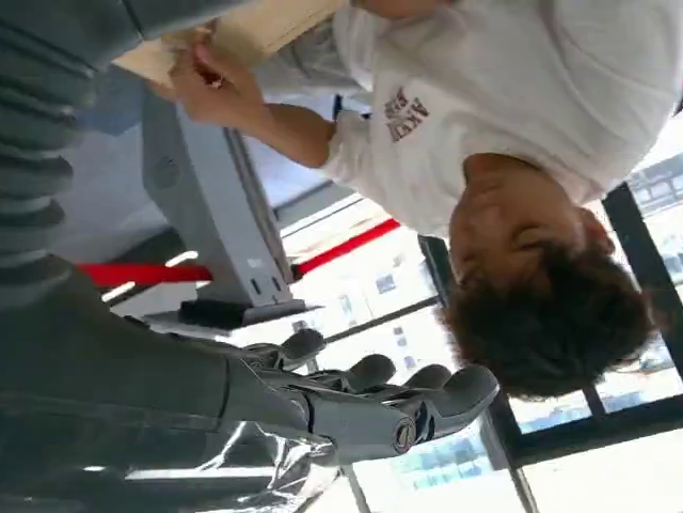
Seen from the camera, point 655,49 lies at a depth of 464 millimeters.
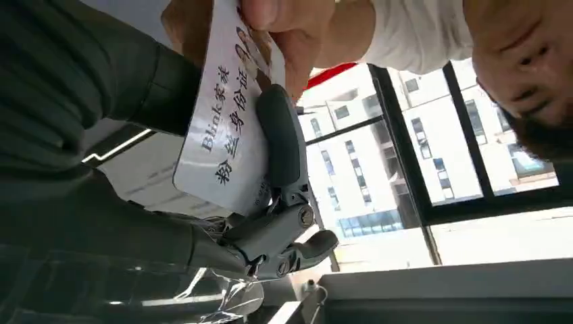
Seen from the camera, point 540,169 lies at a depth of 2605 millimeters.
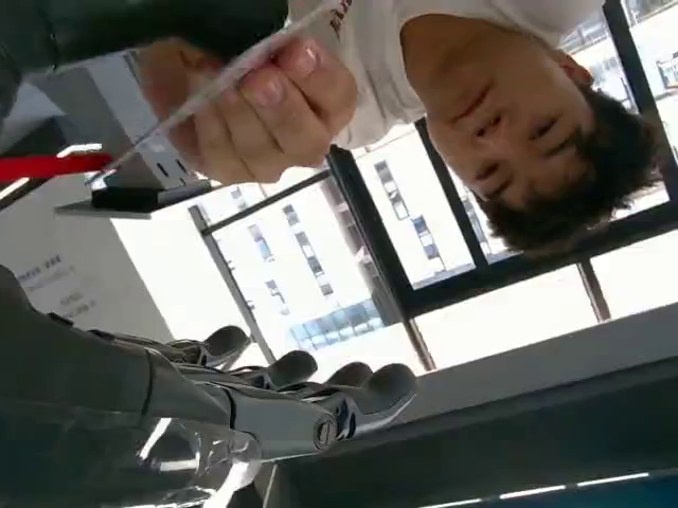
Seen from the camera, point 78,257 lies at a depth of 3042 millimeters.
